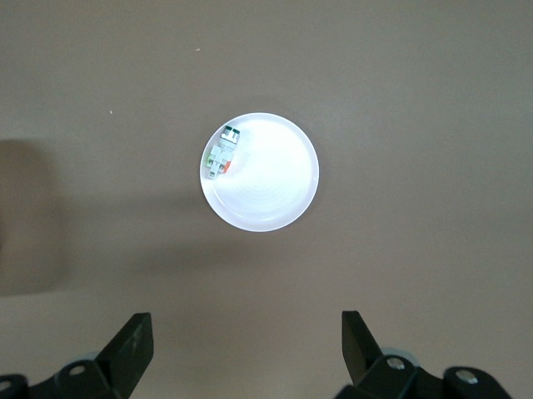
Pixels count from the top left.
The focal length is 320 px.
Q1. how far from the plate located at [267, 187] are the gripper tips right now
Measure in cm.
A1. 36.3 centimetres

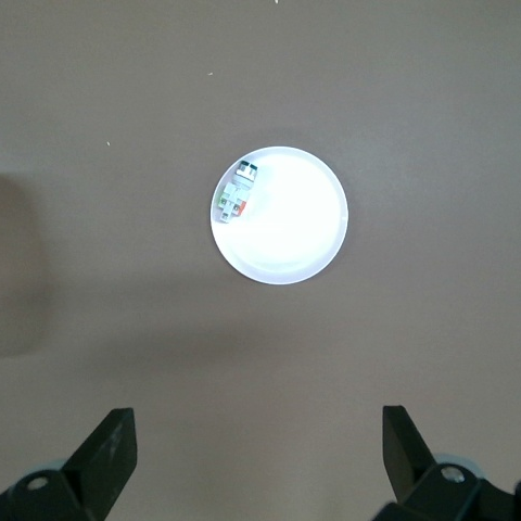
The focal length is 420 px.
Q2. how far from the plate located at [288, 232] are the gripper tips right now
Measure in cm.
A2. 42.9 centimetres

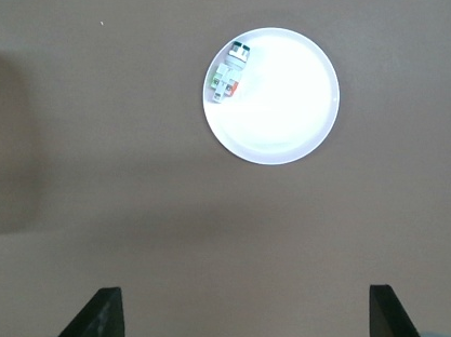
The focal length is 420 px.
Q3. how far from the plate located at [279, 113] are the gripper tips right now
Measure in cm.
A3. 43.1 centimetres

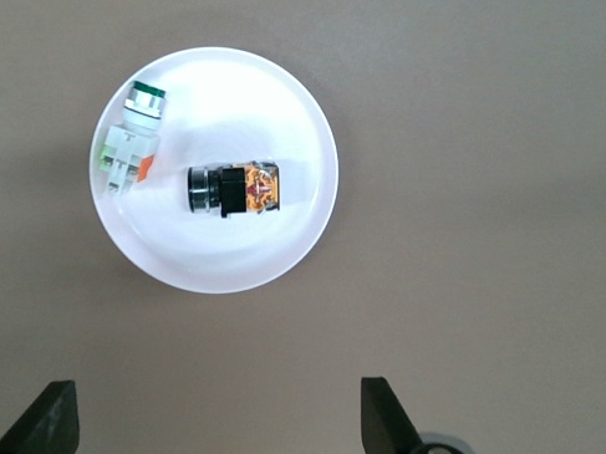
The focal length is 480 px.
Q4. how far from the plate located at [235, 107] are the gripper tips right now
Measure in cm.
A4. 24.2 centimetres

